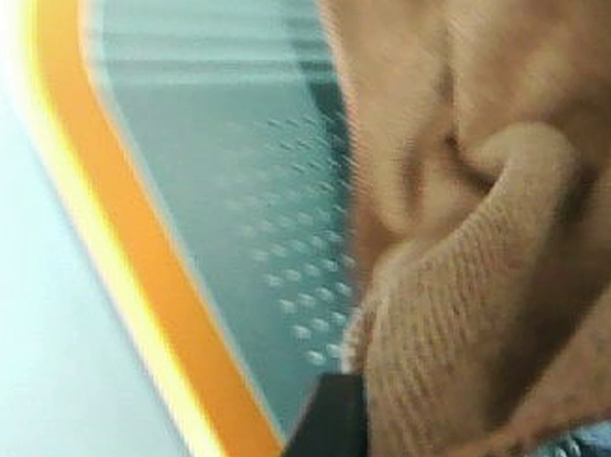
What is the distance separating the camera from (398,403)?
0.103 metres

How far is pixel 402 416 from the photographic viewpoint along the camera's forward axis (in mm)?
101

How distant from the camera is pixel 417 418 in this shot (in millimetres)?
101

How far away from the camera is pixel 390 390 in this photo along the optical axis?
0.340 feet

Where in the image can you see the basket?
(244, 165)
